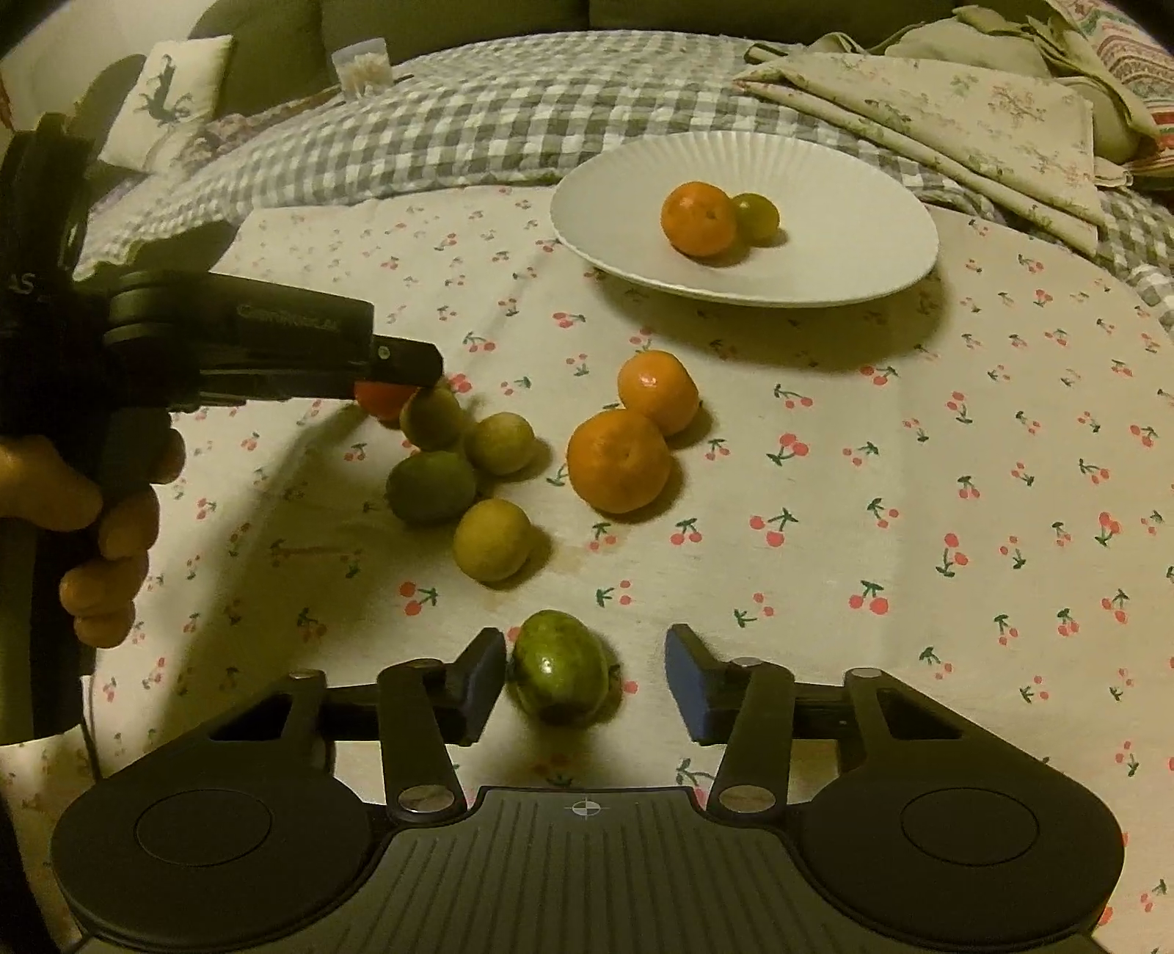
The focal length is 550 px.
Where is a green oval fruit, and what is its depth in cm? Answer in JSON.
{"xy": [560, 660], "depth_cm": 15.0}
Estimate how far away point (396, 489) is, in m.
0.198
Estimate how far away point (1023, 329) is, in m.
0.218
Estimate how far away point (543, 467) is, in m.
0.218
